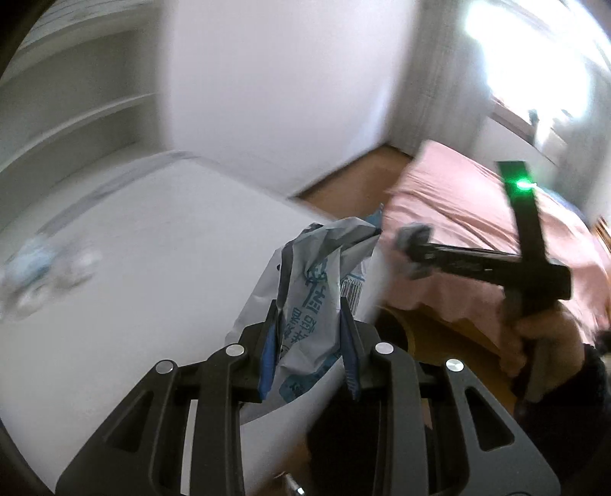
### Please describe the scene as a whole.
A black gripper in the foreground holds a crumpled, printed wrapper near the edge of a white table with shelving at its far side. To the right, a person's hand holds another black device with a green light, which also grips a small item. Behind it are a bed with pink covers and a bright window with grey curtains.

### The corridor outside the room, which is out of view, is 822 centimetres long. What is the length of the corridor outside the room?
The corridor is 822 centimetres long.

### I'd like to know which is nearer the camera: the surface at (372, 177) or the surface at (137, 147).
the surface at (137, 147)

### Need depth of the white table at (134, 267) from the camera. Roughly is fine.
19 centimetres

### How far from the camera would you say the crumpled blue-and-white wrapper at (313, 301) is? Roughly is fine.
10 centimetres

### The surface at (261, 134) is how far from the camera? Roughly is fine.
88 centimetres

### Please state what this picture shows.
The picture shows a black gripper holding a crumpled wrapper beside a white tabletop, with a second hand-held device and a bed in the background.

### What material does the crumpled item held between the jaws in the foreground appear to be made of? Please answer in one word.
Plastic

